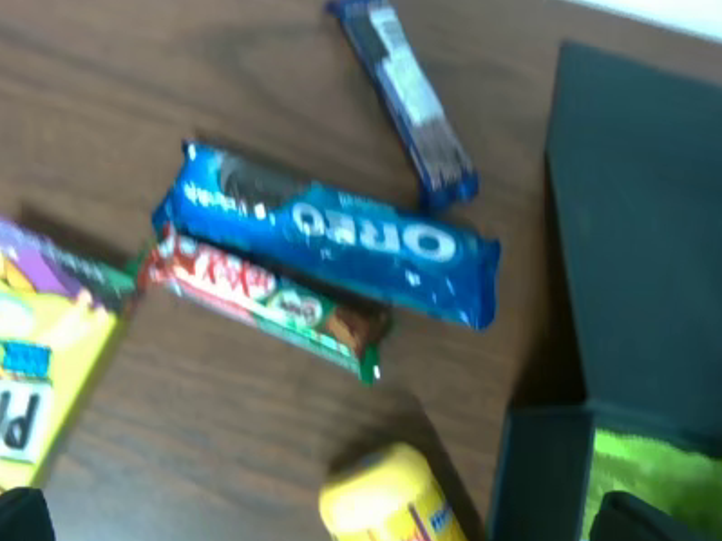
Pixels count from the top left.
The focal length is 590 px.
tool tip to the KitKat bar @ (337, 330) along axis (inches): 8
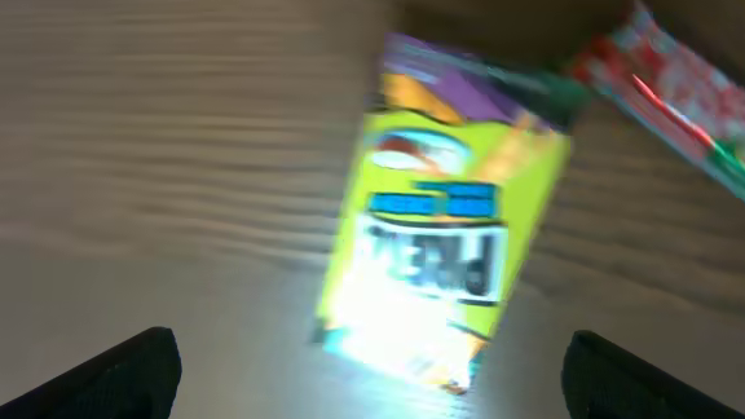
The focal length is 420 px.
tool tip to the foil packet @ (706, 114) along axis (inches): 3
